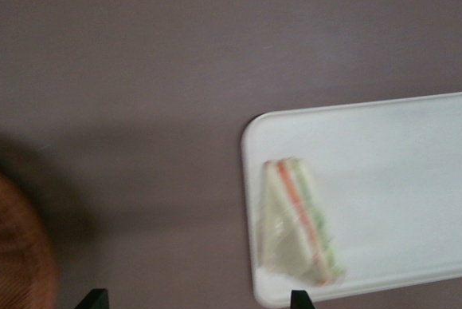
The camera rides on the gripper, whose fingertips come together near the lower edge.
the tray at x=398, y=159 depth: 398 millimeters
in-hand camera vertical offset from the gripper's centerline to the tray at x=398, y=159: 58 millimeters up
the basket at x=4, y=263 depth along approach from the jaw tips: 186 millimeters
the basket at x=4, y=263 left/right of gripper: left
end effector advance needed to reach the sandwich at x=298, y=223: 229 millimeters
sideways offset of the tray at x=398, y=159 from fingertips: 238 millimeters to the right
the sandwich at x=298, y=223 sideways distance from gripper: 106 millimeters to the right
